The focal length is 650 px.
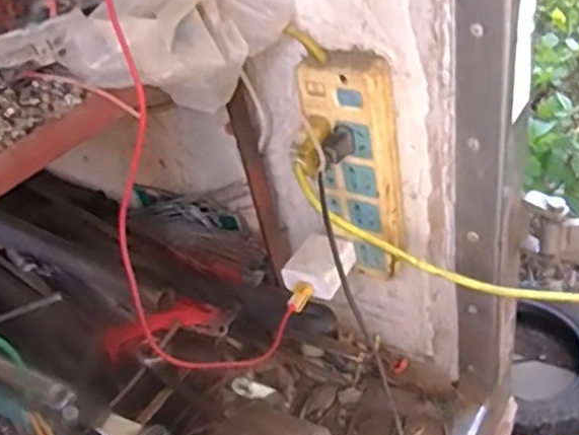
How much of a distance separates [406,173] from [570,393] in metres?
0.580

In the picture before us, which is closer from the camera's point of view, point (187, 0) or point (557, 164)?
point (187, 0)

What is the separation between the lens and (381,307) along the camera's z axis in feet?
2.440

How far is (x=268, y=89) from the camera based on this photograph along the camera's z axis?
0.631m

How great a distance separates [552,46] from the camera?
3.449ft

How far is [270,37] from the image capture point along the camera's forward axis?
548 millimetres

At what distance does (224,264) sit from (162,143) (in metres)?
0.156

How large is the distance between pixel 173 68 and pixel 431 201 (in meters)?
0.264

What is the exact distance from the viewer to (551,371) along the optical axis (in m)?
1.105

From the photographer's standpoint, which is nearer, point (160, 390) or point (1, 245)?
point (160, 390)

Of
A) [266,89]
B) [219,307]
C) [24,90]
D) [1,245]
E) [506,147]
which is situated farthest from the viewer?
[1,245]

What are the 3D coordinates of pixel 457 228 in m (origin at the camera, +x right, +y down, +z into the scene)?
(0.162, 0.011, 0.608)

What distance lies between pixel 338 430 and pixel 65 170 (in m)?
0.491

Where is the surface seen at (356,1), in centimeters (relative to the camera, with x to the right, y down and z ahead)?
(5.6, -16.9, 53.1)

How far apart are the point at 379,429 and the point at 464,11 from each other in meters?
0.449

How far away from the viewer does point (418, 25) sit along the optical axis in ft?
1.677

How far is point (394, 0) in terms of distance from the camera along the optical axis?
51.1cm

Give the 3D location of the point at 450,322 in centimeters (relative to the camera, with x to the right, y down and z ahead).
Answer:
(17.9, 11.7, 69.6)

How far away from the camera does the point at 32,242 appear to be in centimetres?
78.8

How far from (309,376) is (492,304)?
0.237 meters

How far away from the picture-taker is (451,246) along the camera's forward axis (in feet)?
2.046

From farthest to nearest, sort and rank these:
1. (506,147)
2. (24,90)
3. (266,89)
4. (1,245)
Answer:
(1,245)
(266,89)
(506,147)
(24,90)
